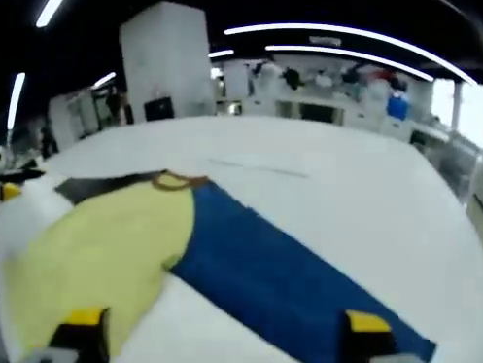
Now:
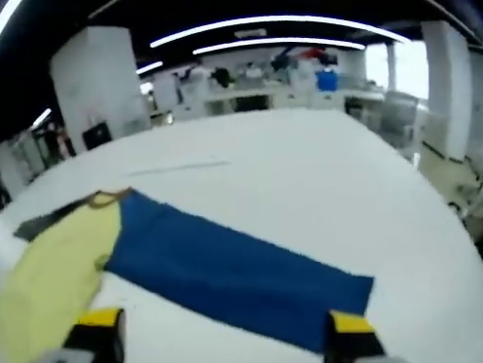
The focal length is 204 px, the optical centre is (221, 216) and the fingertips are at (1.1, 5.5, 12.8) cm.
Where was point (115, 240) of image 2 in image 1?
[188, 238]
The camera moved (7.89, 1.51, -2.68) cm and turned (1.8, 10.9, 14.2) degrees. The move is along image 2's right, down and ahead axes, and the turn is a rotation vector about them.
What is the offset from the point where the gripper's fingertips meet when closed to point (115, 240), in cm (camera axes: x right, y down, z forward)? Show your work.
Match in image 1: (188, 238)
Lens distortion: too large to triangulate
Depth ≈ 28.3 cm
Right of the camera ≈ -16.3 cm
Down from the camera ≈ 3.7 cm
Offset = (right, down, depth) − fingertips = (-16.3, 3.7, 28.3) − (1.1, 5.5, 12.8) = (-17.4, -1.8, 15.5) cm
Would the fingertips close on that exact spot? no
